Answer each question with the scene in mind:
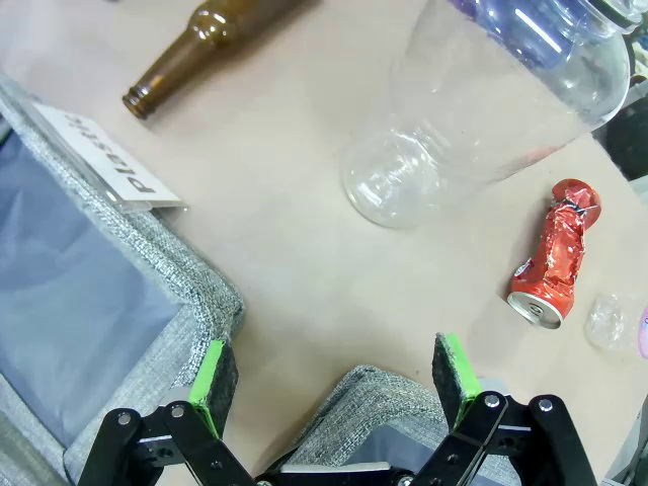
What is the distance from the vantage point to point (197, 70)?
9.52 inches

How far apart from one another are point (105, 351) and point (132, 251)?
0.389 ft

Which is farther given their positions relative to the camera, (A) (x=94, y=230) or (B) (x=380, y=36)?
(B) (x=380, y=36)

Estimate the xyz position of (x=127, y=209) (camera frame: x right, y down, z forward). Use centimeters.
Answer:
(-10.0, -2.1, 16.9)

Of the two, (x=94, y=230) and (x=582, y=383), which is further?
(x=582, y=383)

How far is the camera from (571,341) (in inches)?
11.36

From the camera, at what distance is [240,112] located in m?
0.27

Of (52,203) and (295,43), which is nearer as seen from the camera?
(52,203)

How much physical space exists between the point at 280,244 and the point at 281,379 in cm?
9.6

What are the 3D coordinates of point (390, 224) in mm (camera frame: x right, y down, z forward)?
(50, -20, 275)

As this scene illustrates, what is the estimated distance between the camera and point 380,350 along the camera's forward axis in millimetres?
262

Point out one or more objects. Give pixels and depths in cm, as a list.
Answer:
- red can (556, 265): 24.7 cm

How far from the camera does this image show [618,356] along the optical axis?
297 millimetres

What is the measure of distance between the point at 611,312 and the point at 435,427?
234mm

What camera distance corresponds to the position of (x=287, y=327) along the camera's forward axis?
255mm

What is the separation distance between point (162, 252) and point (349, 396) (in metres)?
0.15

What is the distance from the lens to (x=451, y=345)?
0.12 m

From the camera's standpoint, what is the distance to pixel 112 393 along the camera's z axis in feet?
0.71
